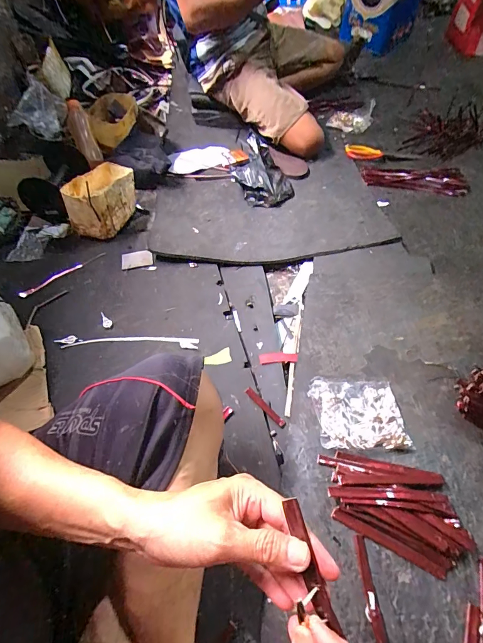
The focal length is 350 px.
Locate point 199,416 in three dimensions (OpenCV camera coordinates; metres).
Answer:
(-0.049, 0.109, 0.403)

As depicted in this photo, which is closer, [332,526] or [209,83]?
[332,526]

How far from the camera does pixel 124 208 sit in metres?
0.864

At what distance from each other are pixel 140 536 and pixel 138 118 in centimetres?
117.2

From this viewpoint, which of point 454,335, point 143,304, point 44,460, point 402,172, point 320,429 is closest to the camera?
point 44,460

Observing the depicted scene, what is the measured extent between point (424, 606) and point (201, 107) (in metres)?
1.415

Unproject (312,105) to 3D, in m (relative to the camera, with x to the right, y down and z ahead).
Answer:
(0.277, -0.848, 1.377)

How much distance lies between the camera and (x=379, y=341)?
2.165 ft

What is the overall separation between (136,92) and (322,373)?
50.61 inches

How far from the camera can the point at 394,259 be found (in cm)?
78.4

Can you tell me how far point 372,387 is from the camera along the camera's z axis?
596mm

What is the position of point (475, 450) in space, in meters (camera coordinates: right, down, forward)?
(0.353, 0.196, 0.530)

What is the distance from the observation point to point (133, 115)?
1.083 metres

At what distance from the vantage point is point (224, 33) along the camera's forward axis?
1.061 metres

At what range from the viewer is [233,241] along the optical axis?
88.4 centimetres

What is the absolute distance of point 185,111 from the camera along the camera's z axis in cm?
127.6

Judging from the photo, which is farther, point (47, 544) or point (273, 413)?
point (273, 413)

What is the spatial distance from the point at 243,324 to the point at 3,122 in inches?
37.63

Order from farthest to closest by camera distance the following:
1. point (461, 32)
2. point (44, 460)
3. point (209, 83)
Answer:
1. point (461, 32)
2. point (209, 83)
3. point (44, 460)

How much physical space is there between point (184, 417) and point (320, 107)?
1.446 m

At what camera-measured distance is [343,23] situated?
162.3 cm

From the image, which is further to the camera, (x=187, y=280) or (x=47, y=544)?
(x=187, y=280)

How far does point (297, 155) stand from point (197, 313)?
0.741m
